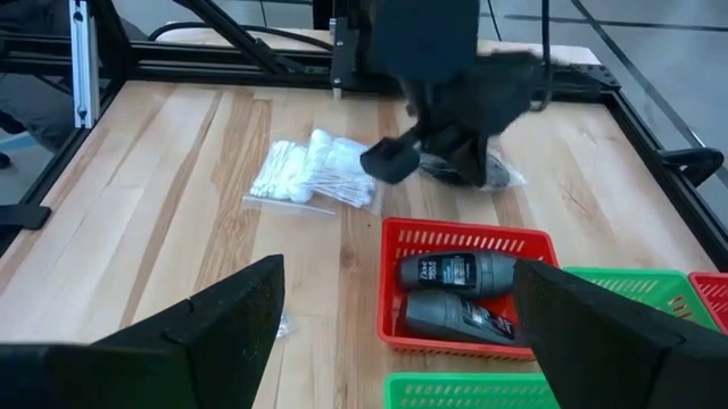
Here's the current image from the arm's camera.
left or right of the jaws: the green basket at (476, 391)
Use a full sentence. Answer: Horizontally, the green basket at (476, 391) is offset from the gripper to the right.
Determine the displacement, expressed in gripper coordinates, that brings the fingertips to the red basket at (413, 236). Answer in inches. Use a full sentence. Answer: Measured from the fingertips in the gripper frame, the red basket at (413, 236) lies 1 inch right, 4 inches down and 9 inches forward.
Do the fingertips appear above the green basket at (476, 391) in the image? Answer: Yes.
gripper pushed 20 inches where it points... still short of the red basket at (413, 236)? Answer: no
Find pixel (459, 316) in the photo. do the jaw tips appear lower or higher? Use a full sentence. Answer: The jaw tips are higher in the photo.
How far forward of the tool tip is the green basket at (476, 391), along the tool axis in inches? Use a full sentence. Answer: To be level with the green basket at (476, 391), the gripper must still advance 4 inches.
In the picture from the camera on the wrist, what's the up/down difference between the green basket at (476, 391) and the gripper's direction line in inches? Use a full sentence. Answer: The TCP, moving up or down in the tool frame to center on the green basket at (476, 391), needs to go 6 inches down.
